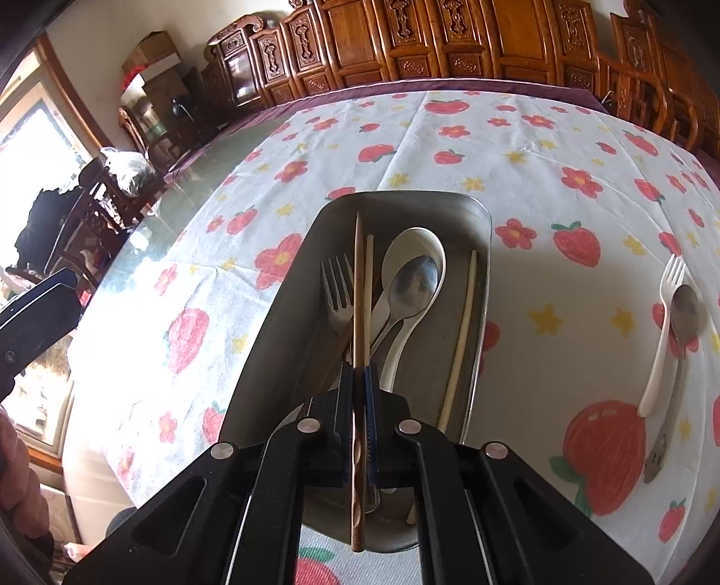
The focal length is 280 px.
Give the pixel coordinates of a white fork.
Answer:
(662, 338)

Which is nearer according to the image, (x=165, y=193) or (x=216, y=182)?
(x=216, y=182)

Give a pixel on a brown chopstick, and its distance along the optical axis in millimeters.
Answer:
(358,279), 147 millimeters

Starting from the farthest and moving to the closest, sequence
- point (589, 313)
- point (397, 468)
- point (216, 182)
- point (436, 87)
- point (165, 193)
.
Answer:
point (436, 87), point (165, 193), point (216, 182), point (589, 313), point (397, 468)

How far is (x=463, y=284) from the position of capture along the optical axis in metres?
0.191

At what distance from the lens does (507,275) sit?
0.187 metres

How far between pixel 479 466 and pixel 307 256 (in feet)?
0.537

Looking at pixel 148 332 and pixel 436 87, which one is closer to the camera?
pixel 148 332

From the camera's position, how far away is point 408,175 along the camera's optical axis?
0.282 meters

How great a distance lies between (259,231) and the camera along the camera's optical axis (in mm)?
308

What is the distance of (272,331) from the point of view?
16.4 centimetres

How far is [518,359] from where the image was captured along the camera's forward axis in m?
0.155

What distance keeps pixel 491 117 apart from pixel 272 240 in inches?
14.64

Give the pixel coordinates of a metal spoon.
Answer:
(684, 315)

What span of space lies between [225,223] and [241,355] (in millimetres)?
224

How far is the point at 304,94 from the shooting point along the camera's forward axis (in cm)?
108.3

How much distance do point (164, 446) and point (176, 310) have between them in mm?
163

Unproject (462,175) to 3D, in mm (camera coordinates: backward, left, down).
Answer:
(-259, -111, -137)

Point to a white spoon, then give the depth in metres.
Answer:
[416, 243], 0.186 metres

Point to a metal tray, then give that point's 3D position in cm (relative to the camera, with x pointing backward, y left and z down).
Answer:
(476, 211), at (-16.1, -7.6, -6.0)

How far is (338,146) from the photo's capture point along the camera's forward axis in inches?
14.62

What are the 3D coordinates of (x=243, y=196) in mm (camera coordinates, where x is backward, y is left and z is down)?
(-378, 177, -165)
